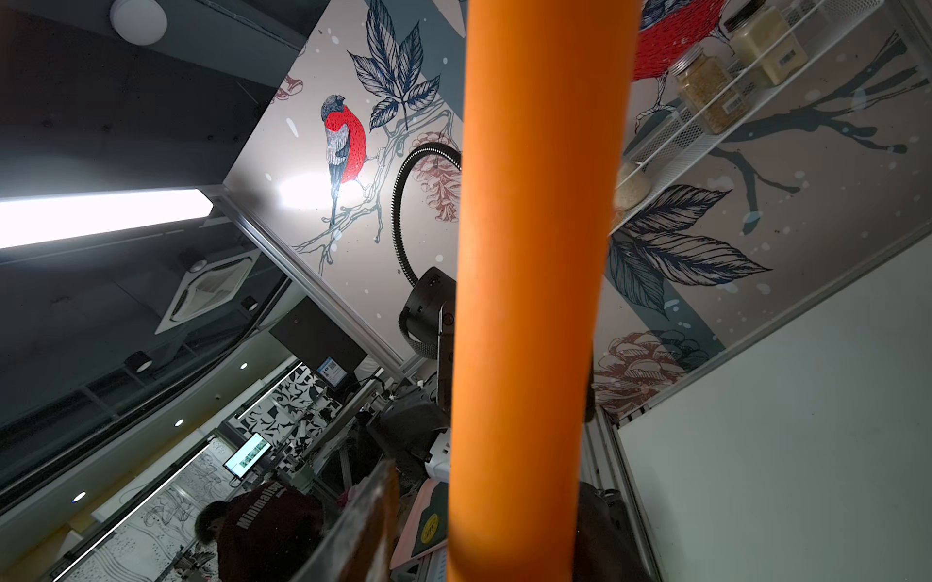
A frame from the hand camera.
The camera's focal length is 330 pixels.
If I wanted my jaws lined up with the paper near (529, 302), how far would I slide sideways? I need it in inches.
0.4 right
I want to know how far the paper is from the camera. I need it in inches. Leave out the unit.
2.2
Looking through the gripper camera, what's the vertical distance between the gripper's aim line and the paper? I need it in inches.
2.4 up
